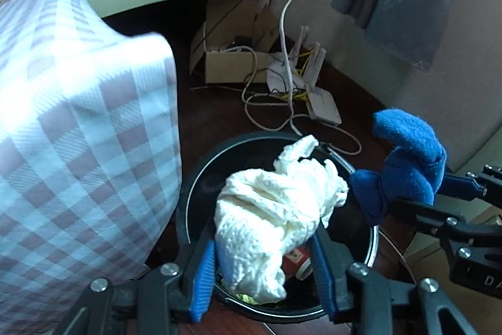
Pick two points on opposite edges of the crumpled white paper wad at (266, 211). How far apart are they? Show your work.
Actual size ≈ 4.3 cm
Edges: (224, 185), (309, 238)
Size in pixels = sqrt((309 - 224)^2 + (238 - 185)^2) = 100 px
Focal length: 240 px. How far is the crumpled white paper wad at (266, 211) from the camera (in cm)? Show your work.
Depth = focal length * actual size / size in pixels = 240 * 4.3 / 100 = 10.3 cm
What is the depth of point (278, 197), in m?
0.100
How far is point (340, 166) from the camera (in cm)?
31.9
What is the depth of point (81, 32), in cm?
10.0
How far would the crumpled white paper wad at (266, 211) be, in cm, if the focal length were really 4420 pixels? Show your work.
Depth = focal length * actual size / size in pixels = 4420 * 4.3 / 100 = 190.1 cm
